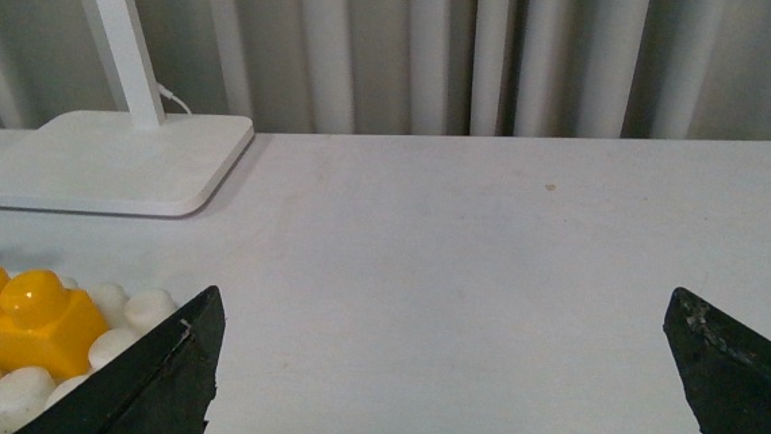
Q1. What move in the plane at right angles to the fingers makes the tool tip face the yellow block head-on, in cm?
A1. left 17.4 cm, down 10.7 cm

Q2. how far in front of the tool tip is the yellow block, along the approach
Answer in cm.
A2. 10.0 cm

